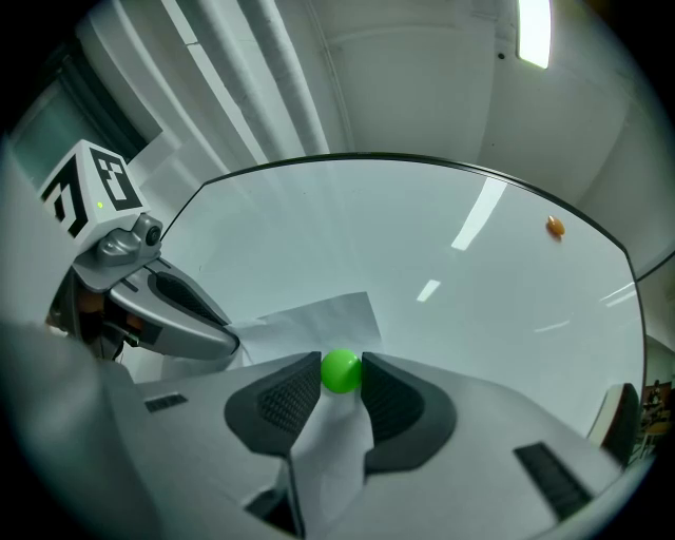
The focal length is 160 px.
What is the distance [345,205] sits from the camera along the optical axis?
7.20 inches

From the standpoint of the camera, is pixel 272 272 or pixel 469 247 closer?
pixel 469 247

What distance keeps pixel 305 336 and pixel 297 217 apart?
0.141 m

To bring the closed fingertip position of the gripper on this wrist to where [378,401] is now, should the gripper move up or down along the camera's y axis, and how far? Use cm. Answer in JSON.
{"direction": "down", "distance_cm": 2.9}

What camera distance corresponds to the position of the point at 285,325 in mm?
127

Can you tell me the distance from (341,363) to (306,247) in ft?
0.381

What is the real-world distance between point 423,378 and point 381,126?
203.5 cm

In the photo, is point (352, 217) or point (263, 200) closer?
point (352, 217)

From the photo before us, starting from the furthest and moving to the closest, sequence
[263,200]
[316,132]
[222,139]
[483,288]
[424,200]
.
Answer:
[222,139]
[316,132]
[263,200]
[424,200]
[483,288]

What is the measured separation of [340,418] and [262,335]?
0.301 feet

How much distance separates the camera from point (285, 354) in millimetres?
125

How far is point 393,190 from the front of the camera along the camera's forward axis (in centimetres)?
17.7

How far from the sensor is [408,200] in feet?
0.540

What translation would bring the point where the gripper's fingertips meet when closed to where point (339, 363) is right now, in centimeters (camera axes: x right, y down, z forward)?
(0.6, 1.6, 0.2)

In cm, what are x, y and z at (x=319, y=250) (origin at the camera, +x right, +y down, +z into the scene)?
(-2.1, -2.0, 16.1)

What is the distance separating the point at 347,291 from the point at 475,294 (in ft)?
0.350

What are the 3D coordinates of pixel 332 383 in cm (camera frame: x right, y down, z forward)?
(-0.5, 8.5, 10.5)

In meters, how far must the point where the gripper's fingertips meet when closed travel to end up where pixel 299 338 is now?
0.037

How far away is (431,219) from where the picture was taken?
0.481 feet

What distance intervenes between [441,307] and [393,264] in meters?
0.053

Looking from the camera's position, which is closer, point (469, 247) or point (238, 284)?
point (469, 247)

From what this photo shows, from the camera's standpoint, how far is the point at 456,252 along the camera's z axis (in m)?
0.125

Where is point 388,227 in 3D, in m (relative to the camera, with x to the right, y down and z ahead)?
(0.049, -0.044, 0.154)

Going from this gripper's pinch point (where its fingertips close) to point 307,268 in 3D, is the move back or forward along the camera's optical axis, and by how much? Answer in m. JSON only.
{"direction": "forward", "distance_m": 0.048}

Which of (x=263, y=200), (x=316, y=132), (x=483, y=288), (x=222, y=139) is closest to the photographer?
(x=483, y=288)

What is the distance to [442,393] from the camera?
1.89 inches

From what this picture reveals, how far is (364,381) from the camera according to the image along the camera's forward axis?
101 mm
